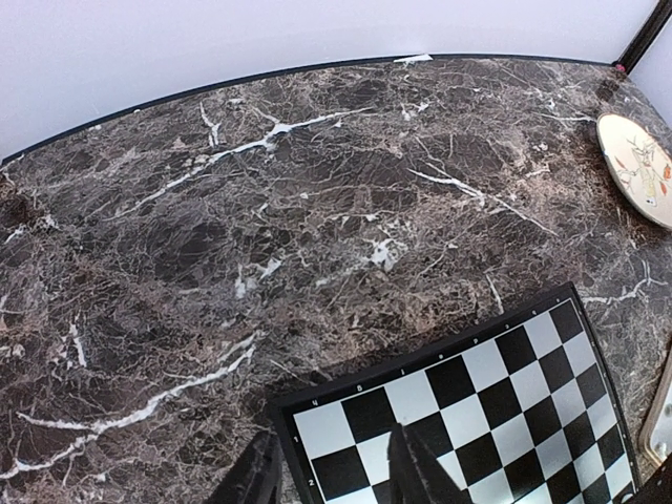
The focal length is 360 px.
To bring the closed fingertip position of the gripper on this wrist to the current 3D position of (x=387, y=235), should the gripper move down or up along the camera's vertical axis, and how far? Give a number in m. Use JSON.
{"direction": "up", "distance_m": 0.069}

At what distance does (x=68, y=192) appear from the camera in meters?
0.299

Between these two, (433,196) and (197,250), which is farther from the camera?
(433,196)

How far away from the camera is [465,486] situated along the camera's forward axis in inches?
8.06

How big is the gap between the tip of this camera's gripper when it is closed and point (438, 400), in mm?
166

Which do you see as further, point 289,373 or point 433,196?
point 433,196

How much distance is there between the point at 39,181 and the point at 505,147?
522 millimetres

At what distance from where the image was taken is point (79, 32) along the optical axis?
0.833 feet

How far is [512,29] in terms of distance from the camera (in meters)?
0.431

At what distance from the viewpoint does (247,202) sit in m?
0.306

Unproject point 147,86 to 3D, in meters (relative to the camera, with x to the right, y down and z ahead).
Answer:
(-0.209, -0.194, 0.354)

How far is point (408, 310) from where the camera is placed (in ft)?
0.906

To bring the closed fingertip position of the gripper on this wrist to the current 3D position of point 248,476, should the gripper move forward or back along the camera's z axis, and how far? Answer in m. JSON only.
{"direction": "back", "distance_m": 0.026}

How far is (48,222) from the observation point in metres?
0.284

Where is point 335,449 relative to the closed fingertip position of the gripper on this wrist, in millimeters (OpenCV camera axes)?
(3, 75, 122)

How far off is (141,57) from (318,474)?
16.60 inches

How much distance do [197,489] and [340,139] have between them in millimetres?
329

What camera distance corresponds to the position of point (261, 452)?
0.078m

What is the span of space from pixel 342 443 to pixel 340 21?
42.5 cm

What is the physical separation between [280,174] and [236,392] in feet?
0.623

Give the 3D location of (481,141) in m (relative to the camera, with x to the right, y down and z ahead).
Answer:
(0.171, -0.124, 0.361)

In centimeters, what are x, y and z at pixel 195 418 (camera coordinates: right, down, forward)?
(-9.4, 11.9, 23.0)

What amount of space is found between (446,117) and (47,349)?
0.461 m

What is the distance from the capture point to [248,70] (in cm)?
39.0
